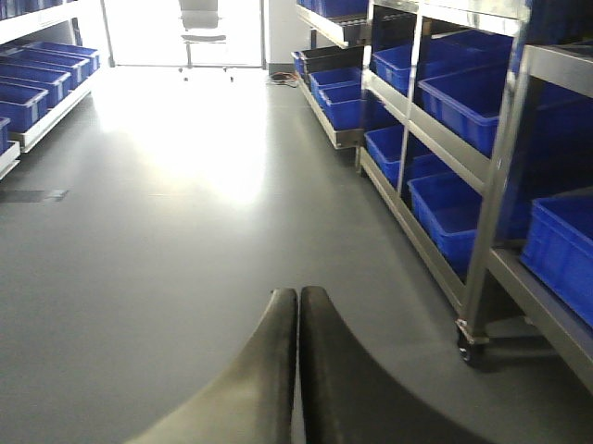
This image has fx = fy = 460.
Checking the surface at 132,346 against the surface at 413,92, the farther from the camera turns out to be the surface at 413,92.
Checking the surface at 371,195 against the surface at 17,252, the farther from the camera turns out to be the surface at 371,195.
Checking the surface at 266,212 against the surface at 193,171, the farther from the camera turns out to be the surface at 193,171.
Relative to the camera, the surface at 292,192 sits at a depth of 7.8 feet.
